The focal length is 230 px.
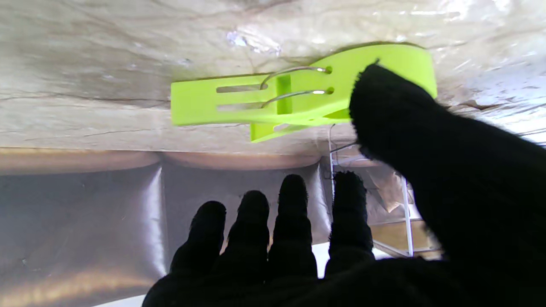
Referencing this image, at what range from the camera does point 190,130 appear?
290 mm

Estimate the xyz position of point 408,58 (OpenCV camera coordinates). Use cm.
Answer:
(7.1, -4.9, 12.0)

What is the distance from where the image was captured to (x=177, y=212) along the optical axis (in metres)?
0.406

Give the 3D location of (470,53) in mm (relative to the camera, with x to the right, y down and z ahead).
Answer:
(116, -58, 135)

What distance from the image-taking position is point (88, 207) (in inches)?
14.04

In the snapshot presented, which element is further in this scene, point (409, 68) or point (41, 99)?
point (41, 99)

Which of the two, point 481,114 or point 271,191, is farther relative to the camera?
point 271,191

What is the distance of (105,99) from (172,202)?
0.885 feet

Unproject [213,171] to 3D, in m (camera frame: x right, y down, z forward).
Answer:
(-0.121, 0.038, 0.471)

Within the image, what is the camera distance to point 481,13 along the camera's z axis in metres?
0.101

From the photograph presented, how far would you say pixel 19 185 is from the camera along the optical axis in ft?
1.078

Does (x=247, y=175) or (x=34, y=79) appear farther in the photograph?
(x=247, y=175)

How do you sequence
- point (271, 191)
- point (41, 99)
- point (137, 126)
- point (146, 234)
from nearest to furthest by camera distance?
point (41, 99) → point (137, 126) → point (146, 234) → point (271, 191)

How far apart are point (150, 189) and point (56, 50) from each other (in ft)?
1.087

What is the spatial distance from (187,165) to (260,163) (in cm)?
16.0

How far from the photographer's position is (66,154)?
365 mm

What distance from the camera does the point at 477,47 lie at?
0.423ft

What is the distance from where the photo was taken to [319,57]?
13.0cm

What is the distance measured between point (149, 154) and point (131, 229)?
13.3cm

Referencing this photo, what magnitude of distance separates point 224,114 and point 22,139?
321 mm

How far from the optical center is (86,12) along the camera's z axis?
8.9 cm

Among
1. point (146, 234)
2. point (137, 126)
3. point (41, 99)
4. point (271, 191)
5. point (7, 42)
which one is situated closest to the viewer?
point (7, 42)

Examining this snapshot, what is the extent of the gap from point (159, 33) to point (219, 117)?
56 millimetres
